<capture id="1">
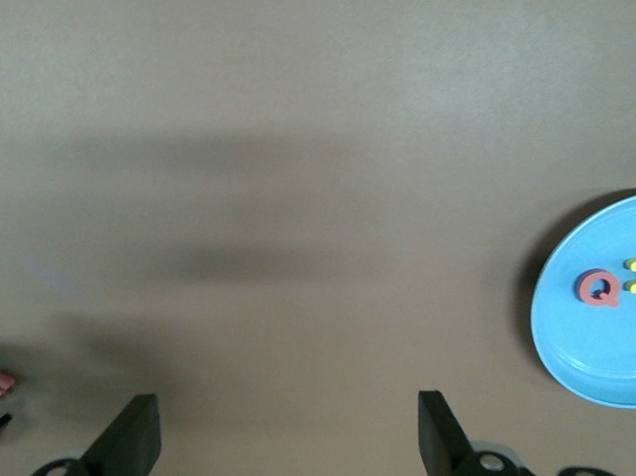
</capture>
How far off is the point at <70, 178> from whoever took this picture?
About 38.1 cm from the camera.
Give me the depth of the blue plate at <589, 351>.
It's 39.5 cm away.
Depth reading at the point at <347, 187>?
It's about 37.1 cm away.
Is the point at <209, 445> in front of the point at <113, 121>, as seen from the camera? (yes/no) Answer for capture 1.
no
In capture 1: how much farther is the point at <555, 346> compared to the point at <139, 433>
Just about 25.7 cm.
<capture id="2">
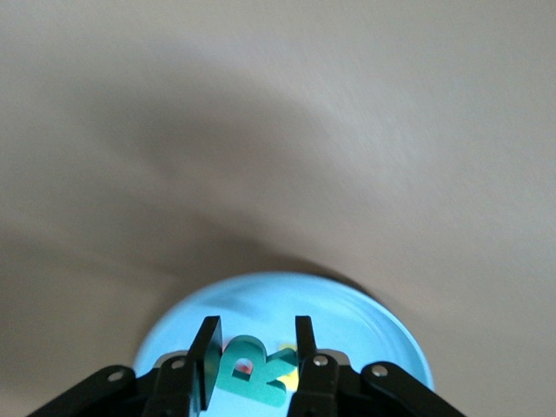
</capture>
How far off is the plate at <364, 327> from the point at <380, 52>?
~17.0 cm
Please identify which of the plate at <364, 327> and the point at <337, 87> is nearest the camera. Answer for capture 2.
The point at <337, 87> is the nearer one.
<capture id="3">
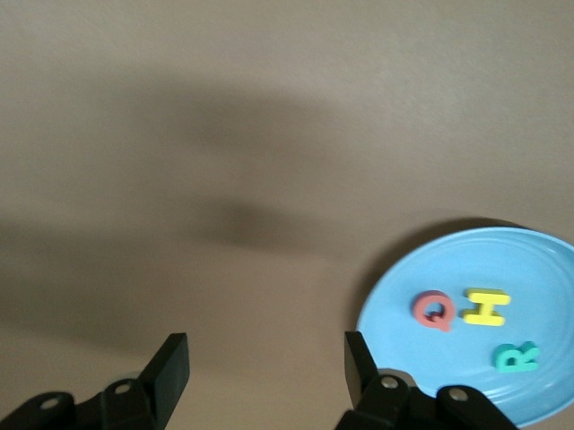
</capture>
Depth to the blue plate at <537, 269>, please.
I'd say 27.3 cm.
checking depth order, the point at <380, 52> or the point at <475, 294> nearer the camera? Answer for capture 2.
Should be the point at <380, 52>.
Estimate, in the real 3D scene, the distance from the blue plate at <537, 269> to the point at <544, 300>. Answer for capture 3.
Around 3.1 cm, point to point.
